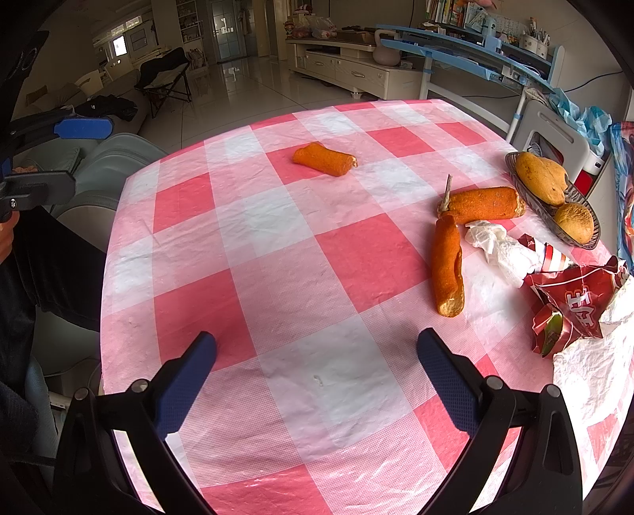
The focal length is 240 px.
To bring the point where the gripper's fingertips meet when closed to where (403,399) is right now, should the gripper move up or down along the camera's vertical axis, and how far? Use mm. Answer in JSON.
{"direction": "down", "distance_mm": 30}

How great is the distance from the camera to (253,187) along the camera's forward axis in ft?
0.593

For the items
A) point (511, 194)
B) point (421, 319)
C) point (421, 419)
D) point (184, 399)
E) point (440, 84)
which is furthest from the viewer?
point (440, 84)

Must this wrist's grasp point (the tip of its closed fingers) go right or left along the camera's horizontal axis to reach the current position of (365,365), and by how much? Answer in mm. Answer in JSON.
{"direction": "right", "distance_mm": 23}

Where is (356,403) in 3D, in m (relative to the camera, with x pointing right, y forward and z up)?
(0.019, 0.109, -0.069)

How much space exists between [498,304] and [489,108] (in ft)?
5.209

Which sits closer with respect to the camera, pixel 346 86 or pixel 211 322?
pixel 211 322

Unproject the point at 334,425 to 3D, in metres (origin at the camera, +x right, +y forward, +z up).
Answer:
(0.008, 0.100, -0.076)

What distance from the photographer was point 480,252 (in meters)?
0.146

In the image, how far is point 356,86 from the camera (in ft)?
4.825

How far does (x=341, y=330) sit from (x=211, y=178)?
17.0cm

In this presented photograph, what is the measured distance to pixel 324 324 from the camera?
129 mm

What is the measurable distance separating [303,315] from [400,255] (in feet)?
0.232

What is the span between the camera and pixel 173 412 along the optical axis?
65 millimetres

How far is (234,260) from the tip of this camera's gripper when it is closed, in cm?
7.1

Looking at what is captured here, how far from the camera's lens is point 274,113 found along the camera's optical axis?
1.439 m

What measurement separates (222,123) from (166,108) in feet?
4.546

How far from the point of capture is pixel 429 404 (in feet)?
0.333

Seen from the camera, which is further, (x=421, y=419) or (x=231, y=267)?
(x=231, y=267)

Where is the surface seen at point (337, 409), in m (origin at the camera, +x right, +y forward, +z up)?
(0.009, 0.107, -0.070)

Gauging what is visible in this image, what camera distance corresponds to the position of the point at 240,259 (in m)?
0.148

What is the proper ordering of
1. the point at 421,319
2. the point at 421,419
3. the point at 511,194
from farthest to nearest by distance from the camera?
1. the point at 511,194
2. the point at 421,319
3. the point at 421,419

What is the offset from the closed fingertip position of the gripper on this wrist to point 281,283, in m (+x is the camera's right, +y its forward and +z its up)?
(-0.023, 0.011, 0.028)

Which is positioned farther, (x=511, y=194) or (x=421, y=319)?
(x=511, y=194)

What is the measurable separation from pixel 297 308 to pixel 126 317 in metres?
0.119

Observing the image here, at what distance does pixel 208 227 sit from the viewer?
162 millimetres

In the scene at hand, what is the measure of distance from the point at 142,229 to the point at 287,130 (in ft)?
0.589
